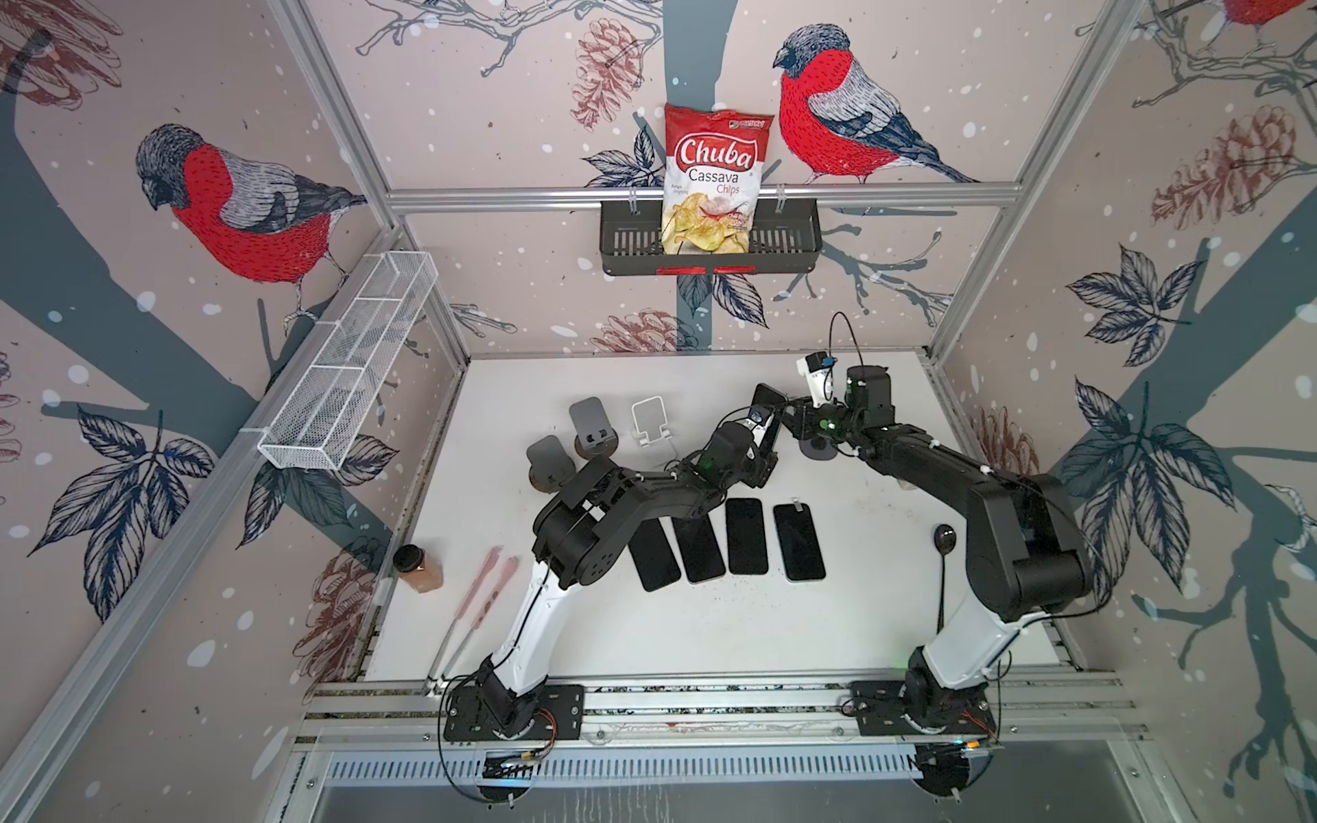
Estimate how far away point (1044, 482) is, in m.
0.509
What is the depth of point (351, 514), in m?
0.869
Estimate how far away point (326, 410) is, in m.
0.729
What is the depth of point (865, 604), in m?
0.857
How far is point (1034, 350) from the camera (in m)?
0.932
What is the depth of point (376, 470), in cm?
94.4
